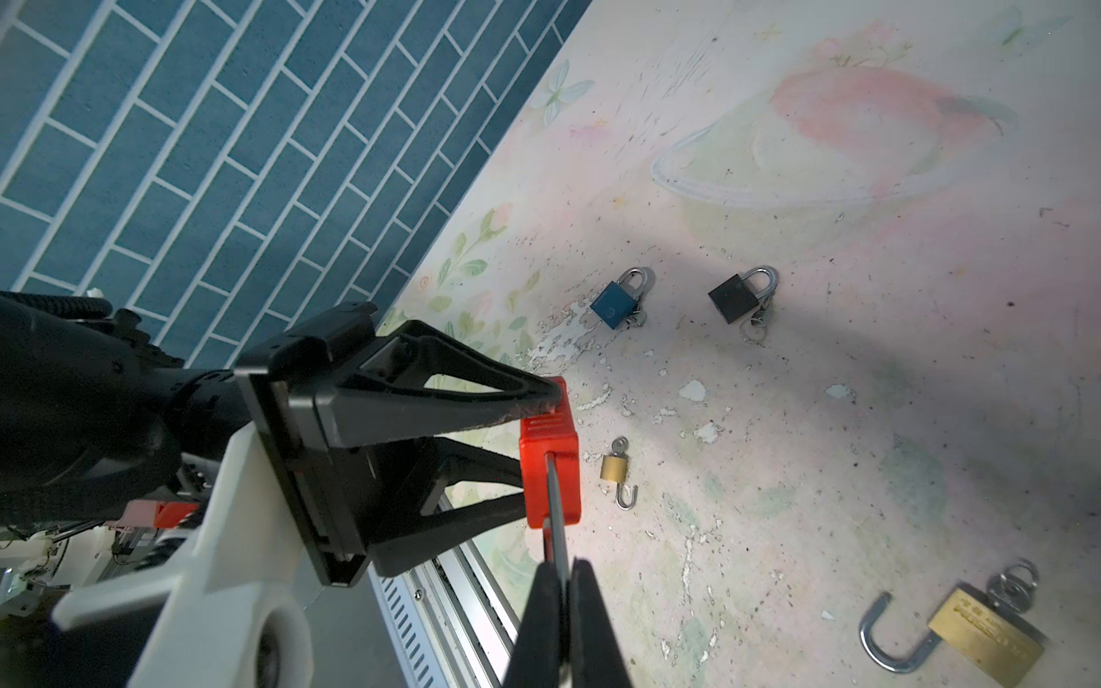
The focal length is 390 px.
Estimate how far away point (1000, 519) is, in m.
0.218
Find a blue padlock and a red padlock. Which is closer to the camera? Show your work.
Blue padlock: at (617, 302), depth: about 38.8 cm
Red padlock: at (548, 436), depth: about 13.5 cm
Depths: 13.5 < 38.8
Answer: red padlock
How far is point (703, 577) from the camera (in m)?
0.286
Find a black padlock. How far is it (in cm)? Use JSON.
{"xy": [736, 299], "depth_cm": 32.7}
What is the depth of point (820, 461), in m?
0.270
